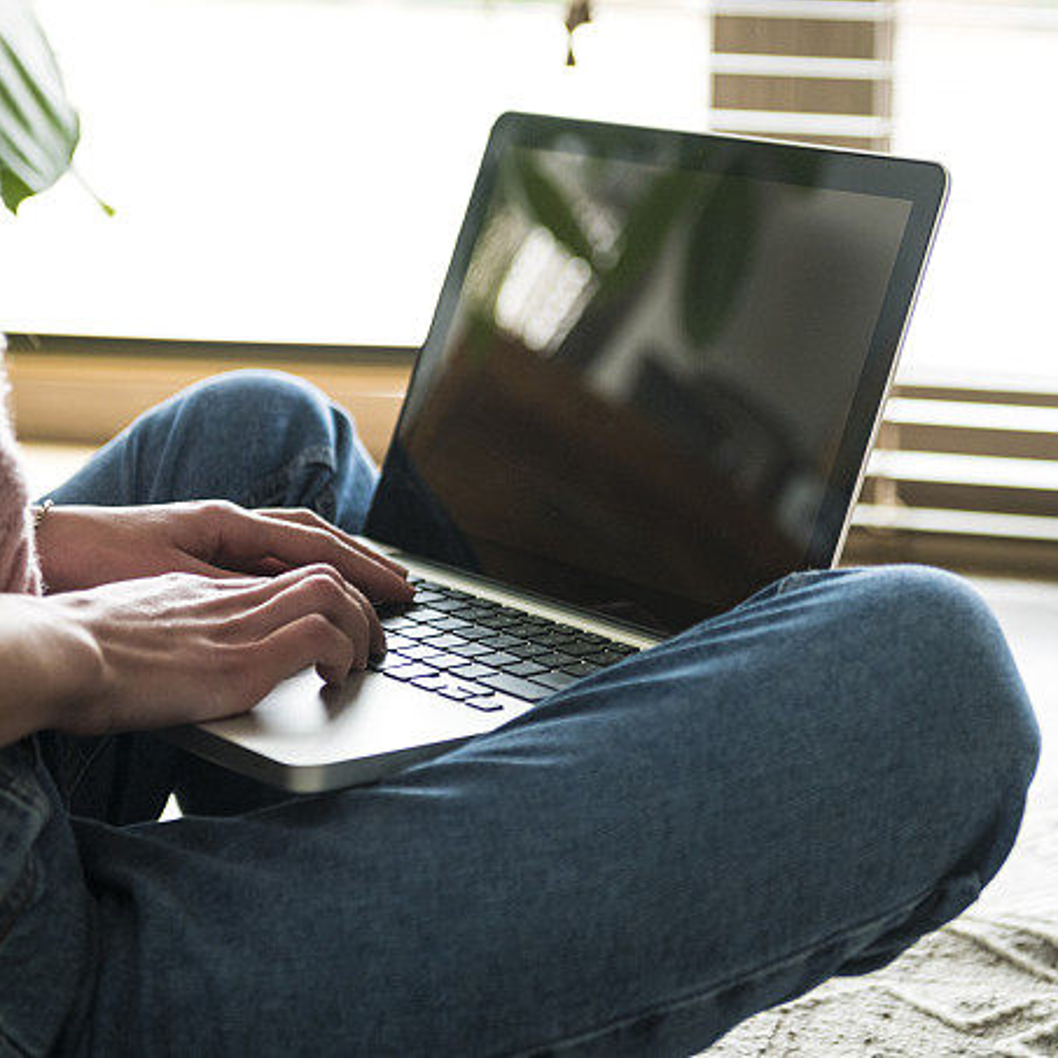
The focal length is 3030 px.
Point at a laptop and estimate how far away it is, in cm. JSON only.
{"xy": [615, 421], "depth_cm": 138.3}
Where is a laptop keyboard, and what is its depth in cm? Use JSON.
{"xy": [486, 650], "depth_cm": 129.6}
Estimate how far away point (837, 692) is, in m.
1.108
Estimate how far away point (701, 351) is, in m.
1.356
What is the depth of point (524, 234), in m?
1.449
